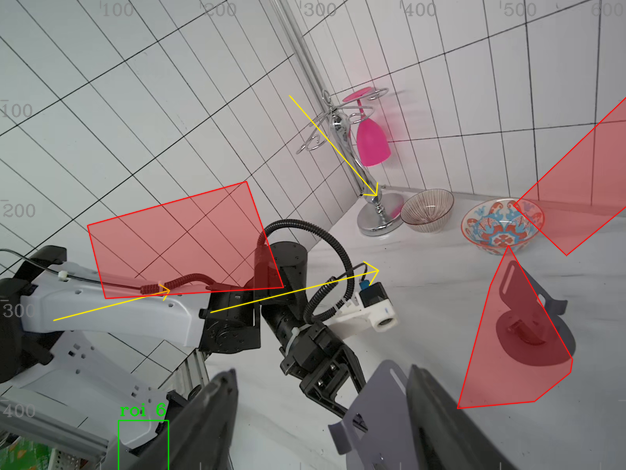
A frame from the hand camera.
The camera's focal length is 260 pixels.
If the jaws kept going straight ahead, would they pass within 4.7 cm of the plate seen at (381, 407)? No
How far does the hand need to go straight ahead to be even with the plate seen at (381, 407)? That'd be 5.1 cm.
